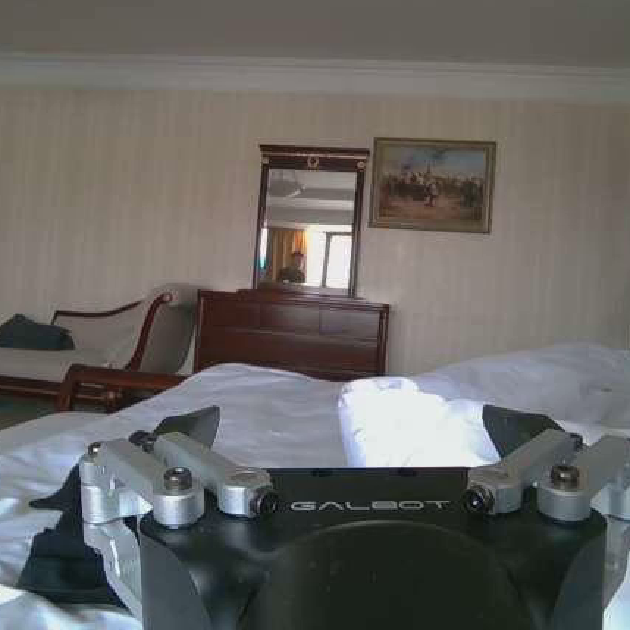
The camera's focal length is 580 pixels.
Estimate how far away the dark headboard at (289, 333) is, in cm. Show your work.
Physical size ≈ 109.0 cm
Edges: (198, 328), (385, 340)
Size in pixels = √((385 − 198)² + (340 − 328)²) = 187 px
Distance from the camera = focal length × physical size / size in pixels = 580 × 109.0 / 187 = 338.1 cm
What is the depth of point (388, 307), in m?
3.26
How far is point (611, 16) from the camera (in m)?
2.93
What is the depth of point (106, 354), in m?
3.31
